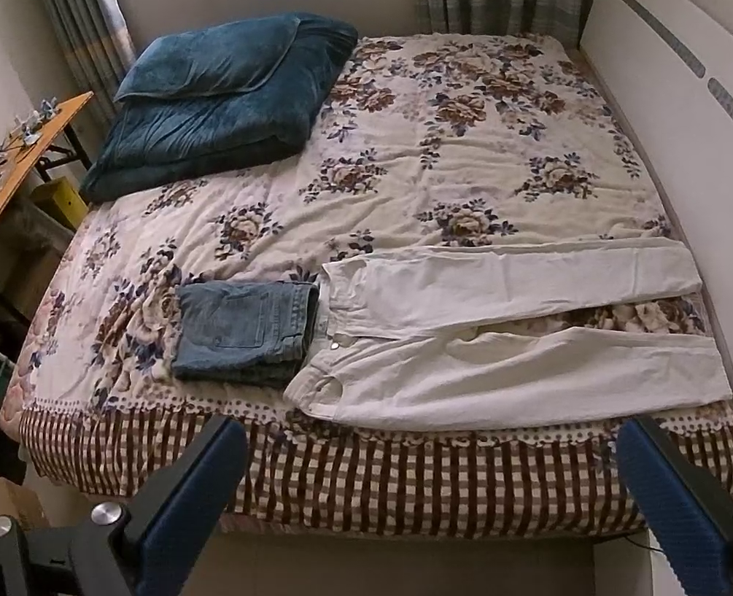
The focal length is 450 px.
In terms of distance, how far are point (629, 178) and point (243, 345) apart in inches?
40.16

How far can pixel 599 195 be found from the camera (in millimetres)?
984

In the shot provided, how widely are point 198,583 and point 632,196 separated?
5.204 feet

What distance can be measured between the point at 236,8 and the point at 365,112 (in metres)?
1.14

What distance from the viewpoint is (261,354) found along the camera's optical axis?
817 mm

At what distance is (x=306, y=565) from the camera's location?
103.2 cm

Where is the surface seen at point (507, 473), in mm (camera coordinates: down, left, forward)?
(290, -223, 667)

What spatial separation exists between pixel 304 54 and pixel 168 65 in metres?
0.51

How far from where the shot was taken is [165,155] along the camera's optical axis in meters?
1.28

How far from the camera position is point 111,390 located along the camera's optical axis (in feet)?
2.92

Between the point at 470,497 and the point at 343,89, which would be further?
the point at 343,89

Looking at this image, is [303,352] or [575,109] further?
[575,109]

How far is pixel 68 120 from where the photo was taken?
150.4 cm

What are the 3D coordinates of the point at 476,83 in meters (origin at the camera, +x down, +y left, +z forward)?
(-0.711, -0.347, 1.329)

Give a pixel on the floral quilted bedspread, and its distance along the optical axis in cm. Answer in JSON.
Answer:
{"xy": [428, 133], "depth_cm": 120.8}

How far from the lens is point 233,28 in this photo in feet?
4.45

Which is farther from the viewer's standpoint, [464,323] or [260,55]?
[260,55]

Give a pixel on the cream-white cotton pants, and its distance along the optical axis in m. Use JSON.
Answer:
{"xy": [500, 377], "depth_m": 0.767}

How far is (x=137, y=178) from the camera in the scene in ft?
4.33
